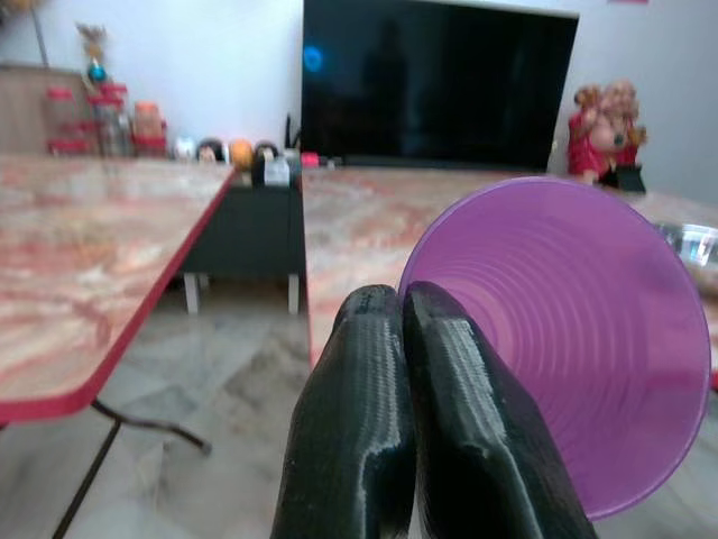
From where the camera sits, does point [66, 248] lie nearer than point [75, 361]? nope
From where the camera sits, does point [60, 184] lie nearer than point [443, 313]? nope
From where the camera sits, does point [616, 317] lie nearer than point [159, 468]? yep
